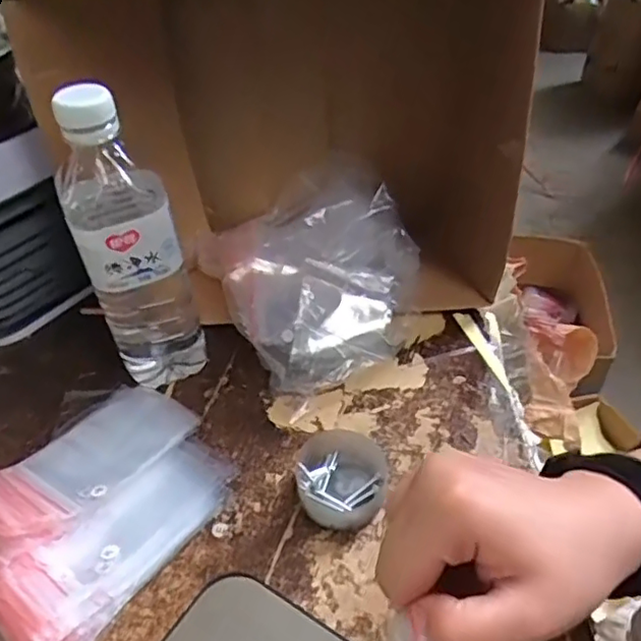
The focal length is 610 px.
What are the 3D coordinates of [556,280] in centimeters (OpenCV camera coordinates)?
(62.3, -10.6, 162.3)

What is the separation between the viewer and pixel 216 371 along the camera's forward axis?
479 mm

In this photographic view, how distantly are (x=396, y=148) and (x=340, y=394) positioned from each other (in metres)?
0.26

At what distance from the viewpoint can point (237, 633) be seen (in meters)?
0.30

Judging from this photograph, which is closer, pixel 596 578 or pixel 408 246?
pixel 596 578

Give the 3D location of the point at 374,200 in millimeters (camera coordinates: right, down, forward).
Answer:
(48, -105, 538)

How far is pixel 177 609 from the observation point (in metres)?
0.35

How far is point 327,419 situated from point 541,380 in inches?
26.68

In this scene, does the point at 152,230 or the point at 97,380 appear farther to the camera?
the point at 97,380

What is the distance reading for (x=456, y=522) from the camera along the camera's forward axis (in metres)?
0.23

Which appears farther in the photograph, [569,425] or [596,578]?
[569,425]

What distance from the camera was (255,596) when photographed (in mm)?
312

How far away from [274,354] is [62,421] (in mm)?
160

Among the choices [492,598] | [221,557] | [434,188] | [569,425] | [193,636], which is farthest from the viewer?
[569,425]

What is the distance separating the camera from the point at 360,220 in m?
0.52

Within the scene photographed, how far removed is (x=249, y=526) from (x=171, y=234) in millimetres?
190

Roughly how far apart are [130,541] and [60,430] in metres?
0.11

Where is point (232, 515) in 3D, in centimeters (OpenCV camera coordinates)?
(-5.5, 12.2, 38.6)

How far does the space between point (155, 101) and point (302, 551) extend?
35.4cm

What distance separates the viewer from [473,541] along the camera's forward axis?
0.760 feet

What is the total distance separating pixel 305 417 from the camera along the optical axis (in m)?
0.44

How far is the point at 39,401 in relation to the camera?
1.520 feet

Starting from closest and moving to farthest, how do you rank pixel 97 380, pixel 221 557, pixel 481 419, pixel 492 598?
pixel 492 598, pixel 221 557, pixel 481 419, pixel 97 380
